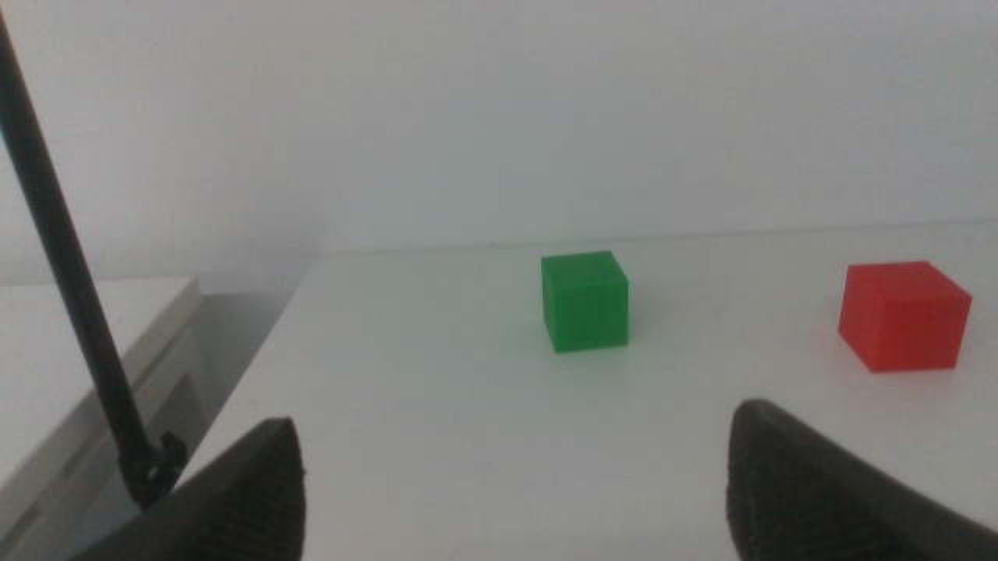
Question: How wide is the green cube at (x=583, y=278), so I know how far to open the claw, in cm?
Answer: Probably around 5.5 cm.

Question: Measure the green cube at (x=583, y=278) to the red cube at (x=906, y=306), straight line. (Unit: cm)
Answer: roughly 19.0 cm

